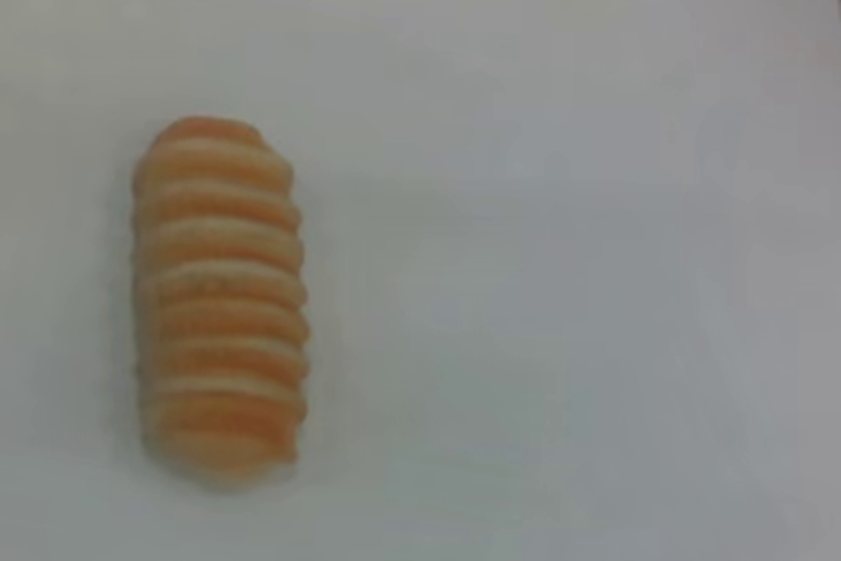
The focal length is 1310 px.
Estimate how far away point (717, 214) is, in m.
0.552
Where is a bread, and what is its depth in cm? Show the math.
Location: (221, 298)
Opposite edges: (134, 306), (304, 295)
Apparent size = sqrt((304 - 134)^2 + (306 - 295)^2) = 170 px
Real size: about 6.2 cm
Distance = focal length * real size / apparent size = 1310 * 6.2 / 170 = 47.8 cm
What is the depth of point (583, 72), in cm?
57.7
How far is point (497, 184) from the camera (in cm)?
54.7
